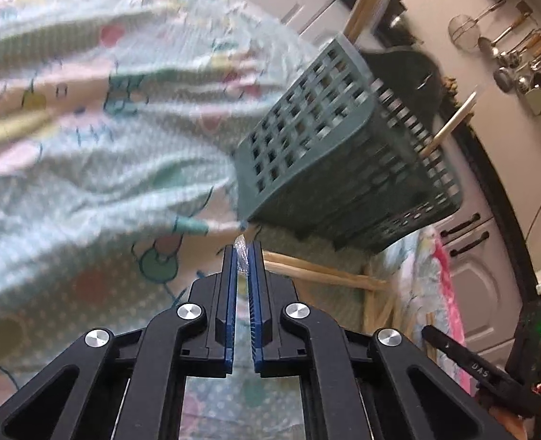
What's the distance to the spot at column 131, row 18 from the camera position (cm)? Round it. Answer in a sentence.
The spot at column 131, row 18 has a depth from the camera of 20 cm.
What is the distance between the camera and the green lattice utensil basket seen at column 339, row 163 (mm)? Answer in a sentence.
The green lattice utensil basket seen at column 339, row 163 is at a depth of 156 mm.
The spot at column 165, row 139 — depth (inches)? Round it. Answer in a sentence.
In camera coordinates, the spot at column 165, row 139 has a depth of 7 in.
